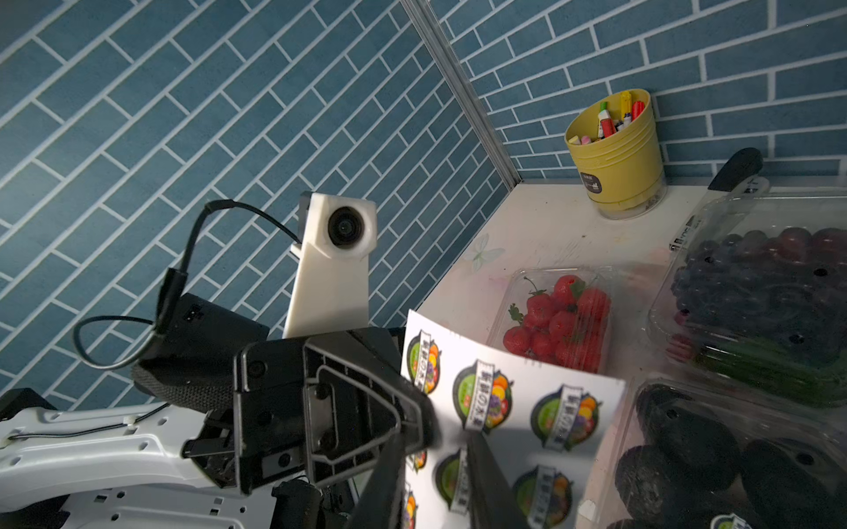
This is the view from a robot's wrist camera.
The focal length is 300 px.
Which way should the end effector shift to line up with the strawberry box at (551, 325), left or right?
right
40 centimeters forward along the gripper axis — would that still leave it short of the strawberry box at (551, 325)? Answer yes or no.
no
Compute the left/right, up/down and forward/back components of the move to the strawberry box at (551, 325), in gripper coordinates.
right 16.8 centimeters; down 15.5 centimeters; forward 27.6 centimeters
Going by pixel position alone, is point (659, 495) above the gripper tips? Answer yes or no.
no
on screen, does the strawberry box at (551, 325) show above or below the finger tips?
above
